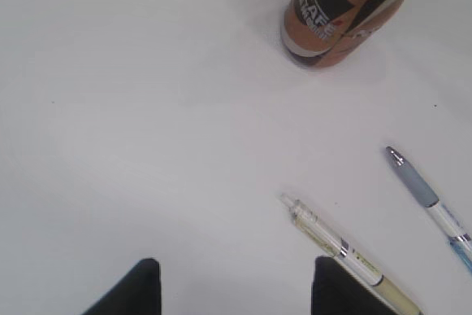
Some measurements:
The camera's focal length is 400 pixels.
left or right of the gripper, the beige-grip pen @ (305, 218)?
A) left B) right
B
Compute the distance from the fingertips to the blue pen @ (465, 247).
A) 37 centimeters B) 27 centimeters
B
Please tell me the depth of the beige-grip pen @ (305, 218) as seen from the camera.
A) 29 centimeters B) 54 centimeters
A
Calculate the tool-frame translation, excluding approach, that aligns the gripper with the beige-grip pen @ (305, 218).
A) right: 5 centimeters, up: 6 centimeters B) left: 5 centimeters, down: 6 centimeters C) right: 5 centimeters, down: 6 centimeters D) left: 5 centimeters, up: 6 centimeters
C
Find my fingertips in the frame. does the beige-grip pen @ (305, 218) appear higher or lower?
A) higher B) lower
A
